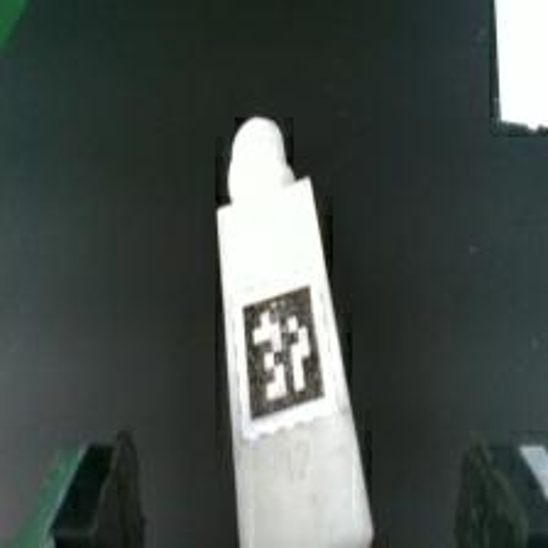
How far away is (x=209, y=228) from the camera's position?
0.512ft

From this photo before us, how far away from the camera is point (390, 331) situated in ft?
0.44

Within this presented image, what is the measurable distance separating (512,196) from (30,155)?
20.7cm

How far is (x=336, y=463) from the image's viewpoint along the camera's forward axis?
0.09 m

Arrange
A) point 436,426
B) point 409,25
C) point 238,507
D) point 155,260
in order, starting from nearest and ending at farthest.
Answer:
point 238,507, point 436,426, point 155,260, point 409,25

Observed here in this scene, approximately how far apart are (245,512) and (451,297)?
0.09 m

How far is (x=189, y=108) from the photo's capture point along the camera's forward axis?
0.588ft

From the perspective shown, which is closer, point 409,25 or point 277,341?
point 277,341

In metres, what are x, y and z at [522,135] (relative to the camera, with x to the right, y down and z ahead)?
(0.099, -0.030, 0.156)

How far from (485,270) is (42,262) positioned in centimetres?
17.1

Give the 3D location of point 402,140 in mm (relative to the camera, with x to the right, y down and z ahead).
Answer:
(52, -30, 161)

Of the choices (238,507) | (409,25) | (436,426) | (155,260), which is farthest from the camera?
(409,25)

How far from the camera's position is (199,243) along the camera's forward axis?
0.15m

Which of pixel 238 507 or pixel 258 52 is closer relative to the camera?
pixel 238 507

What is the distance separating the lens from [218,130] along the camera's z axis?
6.82 inches

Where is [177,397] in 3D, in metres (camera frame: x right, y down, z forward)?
(-0.035, 0.025, 0.134)

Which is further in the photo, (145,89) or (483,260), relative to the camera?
(145,89)

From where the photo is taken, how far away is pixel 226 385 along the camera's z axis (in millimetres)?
133

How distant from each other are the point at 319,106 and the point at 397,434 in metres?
0.09

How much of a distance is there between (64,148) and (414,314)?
158 mm

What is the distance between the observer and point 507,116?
16.0cm

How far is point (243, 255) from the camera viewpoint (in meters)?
0.11

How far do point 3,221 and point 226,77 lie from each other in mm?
104
